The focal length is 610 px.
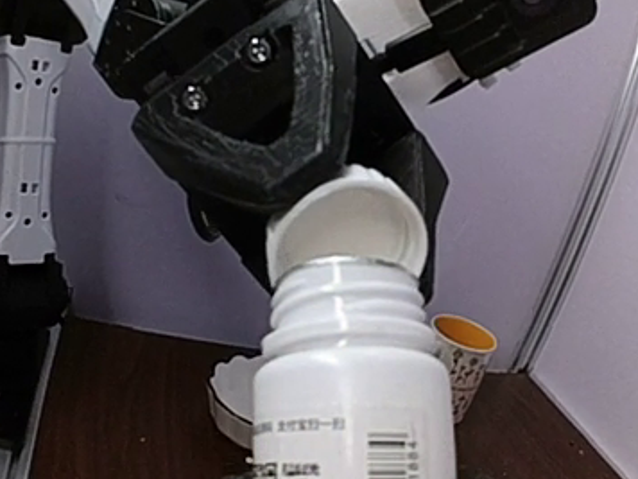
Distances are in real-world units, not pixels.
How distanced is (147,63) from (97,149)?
22.13 inches

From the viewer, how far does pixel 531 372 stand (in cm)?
99.3

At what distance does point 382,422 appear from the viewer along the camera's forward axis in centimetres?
8.2

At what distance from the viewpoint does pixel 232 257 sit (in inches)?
31.03

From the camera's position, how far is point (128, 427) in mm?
570

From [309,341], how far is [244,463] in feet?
1.755

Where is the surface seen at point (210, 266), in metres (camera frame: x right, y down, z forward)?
(-0.141, 0.036, 0.789)

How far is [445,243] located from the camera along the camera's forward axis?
2.874 ft

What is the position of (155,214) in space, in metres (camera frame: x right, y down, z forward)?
(-0.205, -0.029, 0.744)

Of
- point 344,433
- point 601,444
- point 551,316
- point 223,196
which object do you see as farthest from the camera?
point 551,316

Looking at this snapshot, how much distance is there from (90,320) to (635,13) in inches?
35.40

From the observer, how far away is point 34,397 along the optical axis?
555 mm

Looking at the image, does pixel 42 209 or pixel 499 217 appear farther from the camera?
pixel 499 217

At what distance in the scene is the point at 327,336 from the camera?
0.294 ft

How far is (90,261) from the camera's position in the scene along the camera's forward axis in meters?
0.744

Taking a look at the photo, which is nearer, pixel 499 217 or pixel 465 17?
pixel 465 17

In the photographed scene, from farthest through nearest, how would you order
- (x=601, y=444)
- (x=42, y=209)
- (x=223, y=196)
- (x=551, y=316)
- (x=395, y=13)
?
(x=551, y=316) → (x=601, y=444) → (x=42, y=209) → (x=395, y=13) → (x=223, y=196)

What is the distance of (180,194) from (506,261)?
508 millimetres

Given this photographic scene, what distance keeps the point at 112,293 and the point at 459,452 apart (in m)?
0.480

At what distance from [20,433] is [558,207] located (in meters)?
0.807

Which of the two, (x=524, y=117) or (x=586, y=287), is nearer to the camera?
(x=524, y=117)

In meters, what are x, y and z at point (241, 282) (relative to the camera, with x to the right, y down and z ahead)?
(-0.104, 0.058, 0.808)

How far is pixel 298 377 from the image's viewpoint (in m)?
0.087
